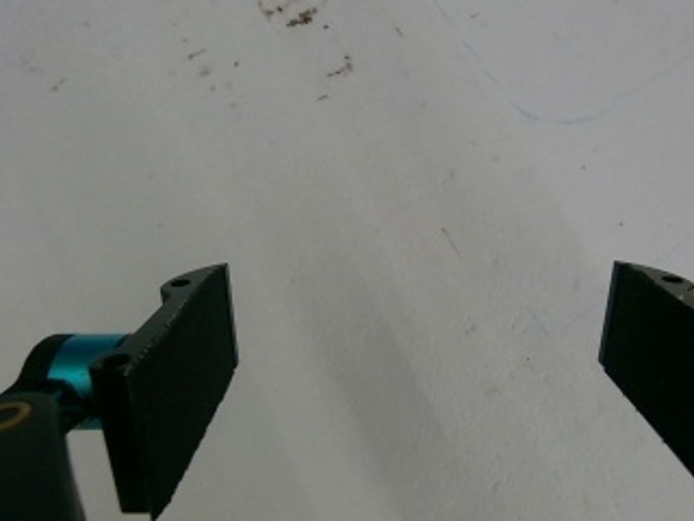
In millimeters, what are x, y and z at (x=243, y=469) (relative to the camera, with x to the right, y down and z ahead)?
(-41, 84, 190)

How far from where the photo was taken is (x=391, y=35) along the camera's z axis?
8.99 inches

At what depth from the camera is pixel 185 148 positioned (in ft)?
0.711

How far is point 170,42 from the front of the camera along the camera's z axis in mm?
227

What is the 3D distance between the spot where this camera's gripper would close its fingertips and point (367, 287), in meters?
0.093

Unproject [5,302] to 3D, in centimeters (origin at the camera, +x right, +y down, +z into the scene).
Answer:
(-14.3, 1.8, 20.3)

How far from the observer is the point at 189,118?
0.720 feet

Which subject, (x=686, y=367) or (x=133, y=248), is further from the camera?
(x=133, y=248)

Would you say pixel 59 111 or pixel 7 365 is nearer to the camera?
pixel 7 365

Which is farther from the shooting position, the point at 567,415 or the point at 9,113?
the point at 9,113

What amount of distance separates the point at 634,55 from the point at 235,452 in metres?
0.263

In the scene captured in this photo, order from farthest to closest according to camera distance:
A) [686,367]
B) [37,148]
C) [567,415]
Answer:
[37,148] → [567,415] → [686,367]

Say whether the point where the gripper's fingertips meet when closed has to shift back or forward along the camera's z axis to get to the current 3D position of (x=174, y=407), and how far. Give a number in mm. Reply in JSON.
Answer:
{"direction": "back", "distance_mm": 36}

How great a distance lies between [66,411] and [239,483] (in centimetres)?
13.7

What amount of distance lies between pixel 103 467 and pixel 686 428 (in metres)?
0.202

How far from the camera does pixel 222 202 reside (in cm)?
21.2

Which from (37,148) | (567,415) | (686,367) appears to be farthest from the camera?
(37,148)

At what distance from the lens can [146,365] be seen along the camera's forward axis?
6.8cm

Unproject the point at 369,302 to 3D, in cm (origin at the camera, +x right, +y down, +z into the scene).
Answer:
(1.0, 1.8, 20.4)

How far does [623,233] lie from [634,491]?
111 mm

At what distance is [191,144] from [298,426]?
5.24 inches

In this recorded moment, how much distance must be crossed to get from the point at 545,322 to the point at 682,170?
0.336ft

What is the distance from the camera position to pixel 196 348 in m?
0.084

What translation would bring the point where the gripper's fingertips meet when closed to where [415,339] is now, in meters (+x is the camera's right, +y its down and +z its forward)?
(0.016, 0.025, 0.089)

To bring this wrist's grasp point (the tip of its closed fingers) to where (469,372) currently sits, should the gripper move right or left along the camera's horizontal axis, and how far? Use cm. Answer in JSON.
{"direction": "right", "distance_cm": 3.9}

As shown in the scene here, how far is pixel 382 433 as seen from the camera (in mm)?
193

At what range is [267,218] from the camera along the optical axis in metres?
0.211
